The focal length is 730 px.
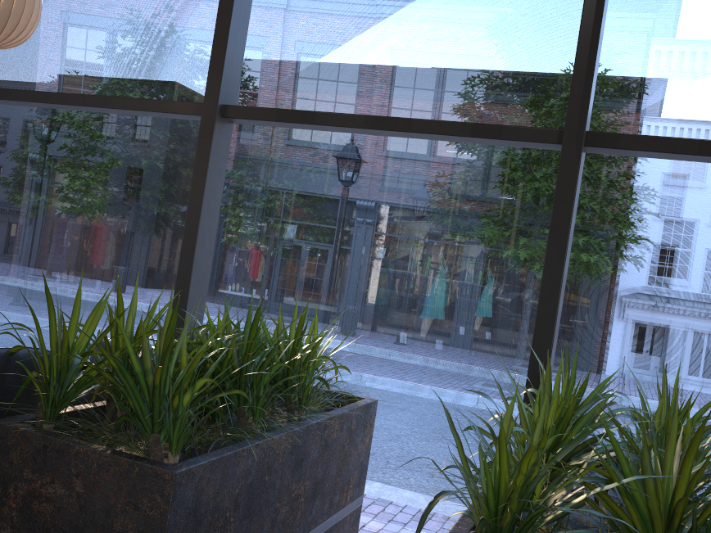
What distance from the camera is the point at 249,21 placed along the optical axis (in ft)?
14.5

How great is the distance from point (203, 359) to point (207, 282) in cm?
188

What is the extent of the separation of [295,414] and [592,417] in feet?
4.06

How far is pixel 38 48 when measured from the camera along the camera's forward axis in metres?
4.99

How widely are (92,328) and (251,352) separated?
57cm

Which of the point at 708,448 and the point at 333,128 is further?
the point at 333,128

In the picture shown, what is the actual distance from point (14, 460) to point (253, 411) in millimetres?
828

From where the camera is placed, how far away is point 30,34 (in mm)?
3734

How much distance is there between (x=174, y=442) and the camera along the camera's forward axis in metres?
2.17

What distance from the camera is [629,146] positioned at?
137 inches

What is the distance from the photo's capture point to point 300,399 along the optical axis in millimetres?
3136

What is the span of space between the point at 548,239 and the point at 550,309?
34 cm

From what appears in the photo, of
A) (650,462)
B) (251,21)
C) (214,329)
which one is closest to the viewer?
(650,462)

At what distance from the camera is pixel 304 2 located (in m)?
4.30

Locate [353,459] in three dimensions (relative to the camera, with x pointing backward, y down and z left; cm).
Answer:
(-355, 94, 1)

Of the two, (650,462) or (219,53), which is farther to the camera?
(219,53)

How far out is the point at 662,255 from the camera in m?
3.54

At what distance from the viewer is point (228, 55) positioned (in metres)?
4.26

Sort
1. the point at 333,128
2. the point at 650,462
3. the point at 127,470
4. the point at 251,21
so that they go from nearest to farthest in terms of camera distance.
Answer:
the point at 650,462, the point at 127,470, the point at 333,128, the point at 251,21

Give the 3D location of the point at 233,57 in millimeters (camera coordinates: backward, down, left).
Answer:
(-4319, -1241, 722)

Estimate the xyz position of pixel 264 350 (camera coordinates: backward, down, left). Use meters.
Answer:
(-3.04, 0.35, 0.38)

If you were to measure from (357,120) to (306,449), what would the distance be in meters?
1.86
